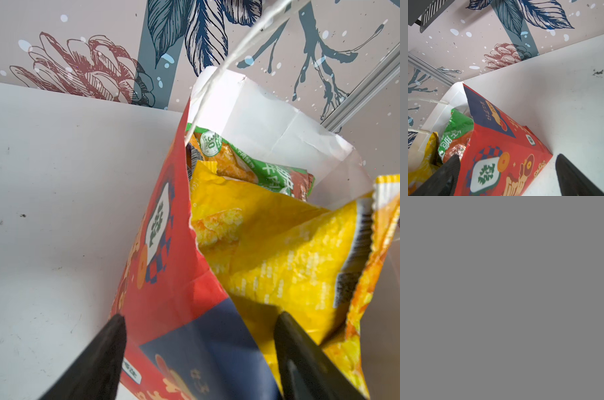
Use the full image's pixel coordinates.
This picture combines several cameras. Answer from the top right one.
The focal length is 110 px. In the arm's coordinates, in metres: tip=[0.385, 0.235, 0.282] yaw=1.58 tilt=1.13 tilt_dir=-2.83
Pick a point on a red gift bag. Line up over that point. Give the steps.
Red gift bag: at (504, 153)
Spot straight below the gripper: (561, 167)
Error right in the image ≈ -0.043 m
Error up in the image ≈ 0.014 m
Image right, in the arm's axes = (cos(yaw), sin(yaw)) = (cos(1.58), sin(1.58)) = (-0.009, 1.000)
Image up, in the arm's axes = (-sin(yaw), cos(yaw)) = (-1.000, -0.009)
Move = error right × image right + error up × image up = -0.043 × (-0.009, 1.000) + 0.014 × (-1.000, -0.009) = (-0.014, -0.043) m
New position = tip + move = (0.385, 0.235) + (-0.014, -0.043) = (0.371, 0.192) m
Distance to move = √((-0.014)² + (-0.043)²) = 0.045 m
Lined up already (within 0.02 m)? 0.045 ≥ 0.02, so no
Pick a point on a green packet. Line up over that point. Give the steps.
Green packet: at (456, 124)
Spot straight below the gripper: (561, 167)
Error right in the image ≈ -0.123 m
Error up in the image ≈ 0.061 m
Image right, in the arm's axes = (cos(yaw), sin(yaw)) = (cos(1.58), sin(1.58)) = (-0.009, 1.000)
Image up, in the arm's axes = (-sin(yaw), cos(yaw)) = (-1.000, -0.009)
Move = error right × image right + error up × image up = -0.123 × (-0.009, 1.000) + 0.061 × (-1.000, -0.009) = (-0.060, -0.124) m
New position = tip + move = (0.385, 0.235) + (-0.060, -0.124) = (0.325, 0.111) m
Distance to move = √((-0.060)² + (-0.124)²) = 0.138 m
Lined up already (within 0.02 m)? 0.138 ≥ 0.02, so no
